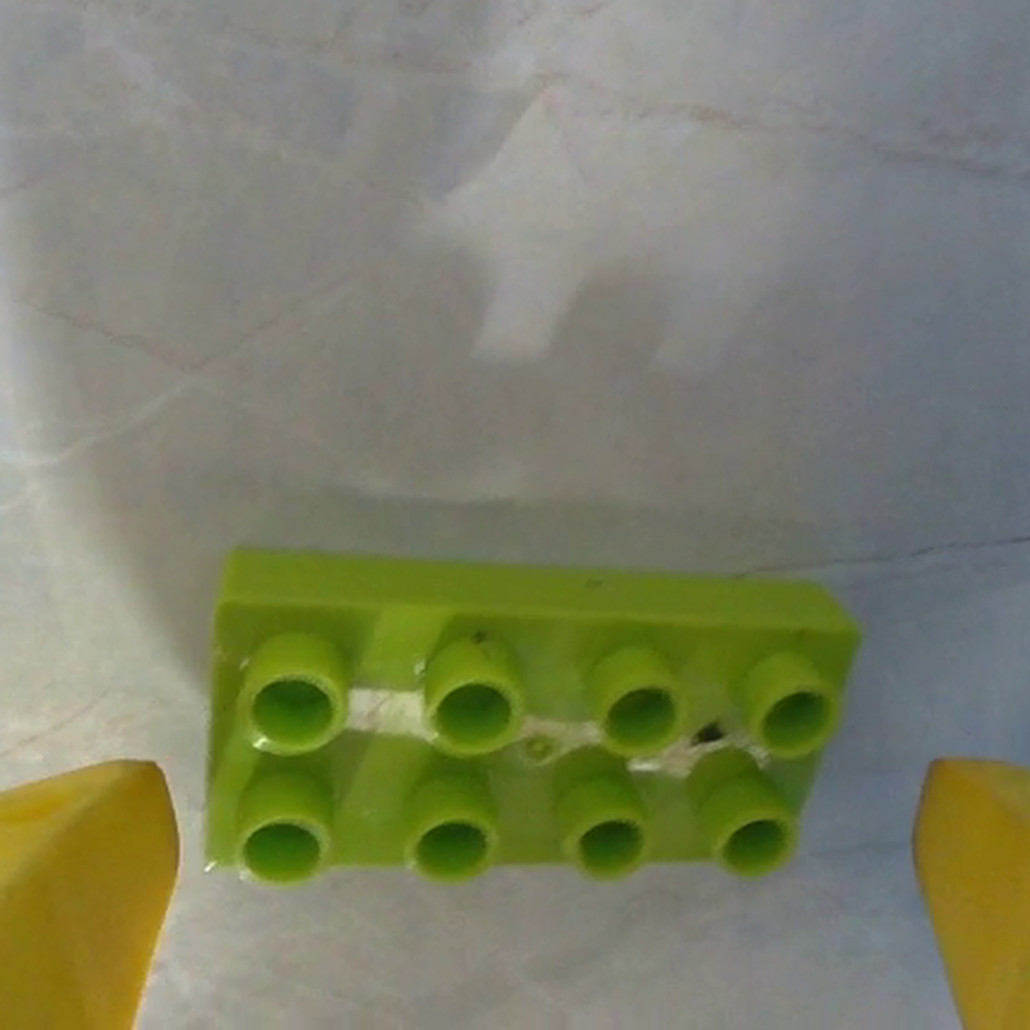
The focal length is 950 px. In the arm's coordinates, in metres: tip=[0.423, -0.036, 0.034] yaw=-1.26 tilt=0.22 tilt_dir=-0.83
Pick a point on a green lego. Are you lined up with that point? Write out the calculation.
Green lego: at (531, 747)
Spot straight below the gripper: (543, 811)
Error right in the image ≈ -0.001 m
Error up in the image ≈ 0.007 m
Image right, in the arm's axes = (cos(yaw), sin(yaw)) = (cos(-1.26), sin(-1.26)) = (0.306, -0.952)
Image up, in the arm's axes = (-sin(yaw), cos(yaw)) = (0.952, 0.306)
Move = error right × image right + error up × image up = -0.001 × (0.306, -0.952) + 0.007 × (0.952, 0.306) = (0.006, 0.003) m
New position = tip + move = (0.423, -0.036) + (0.006, 0.003) = (0.429, -0.033) m
Distance to move = √(0.006² + 0.003²) = 0.007 m
Lined up (within 0.02 m)? 0.007 < 0.02, so yes
